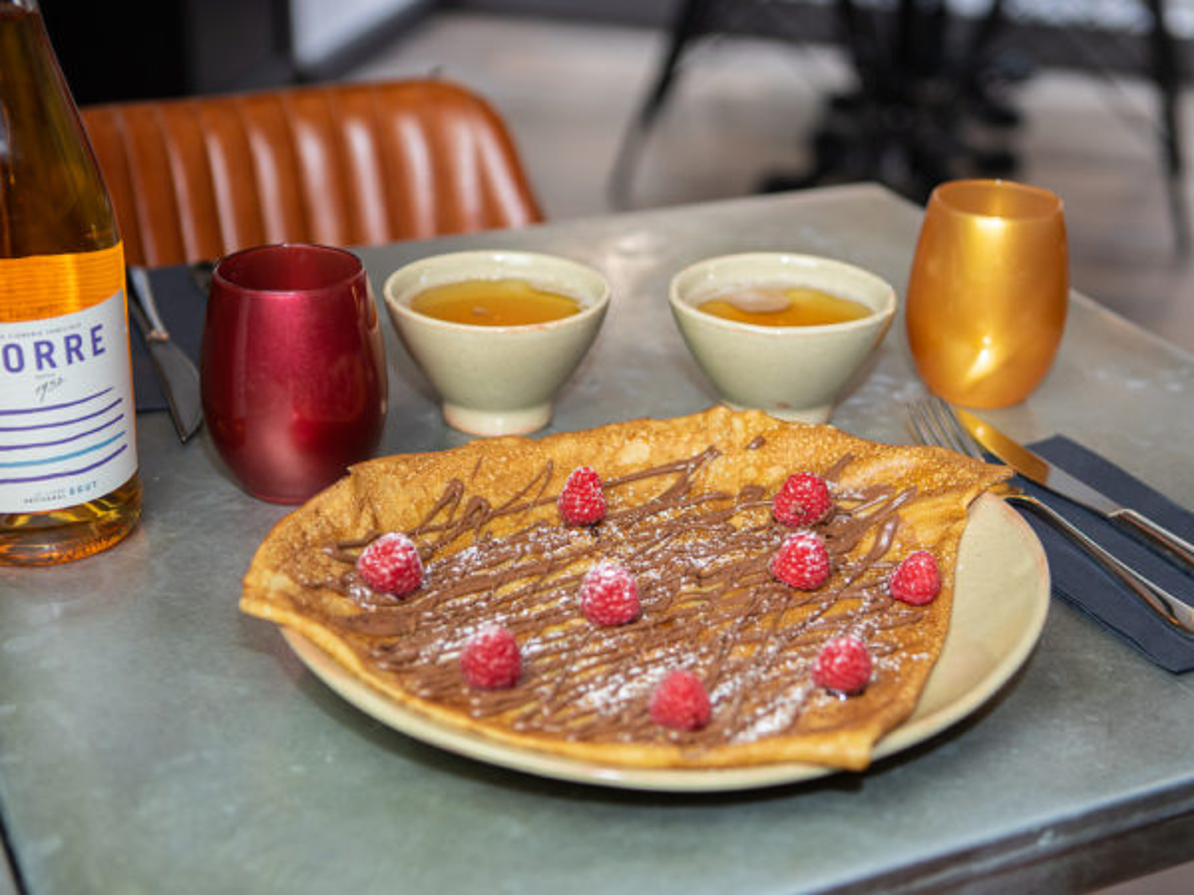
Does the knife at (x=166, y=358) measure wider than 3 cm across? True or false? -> False.
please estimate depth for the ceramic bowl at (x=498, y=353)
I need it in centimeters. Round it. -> The depth is 93 cm.
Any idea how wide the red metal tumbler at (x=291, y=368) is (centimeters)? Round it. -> Close to 8 cm.
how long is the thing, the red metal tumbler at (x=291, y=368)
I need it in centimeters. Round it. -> close to 11 cm
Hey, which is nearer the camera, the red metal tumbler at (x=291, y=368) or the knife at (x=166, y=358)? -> The red metal tumbler is closer to the camera.
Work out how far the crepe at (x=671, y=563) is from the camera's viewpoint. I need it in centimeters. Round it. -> Close to 84 cm.
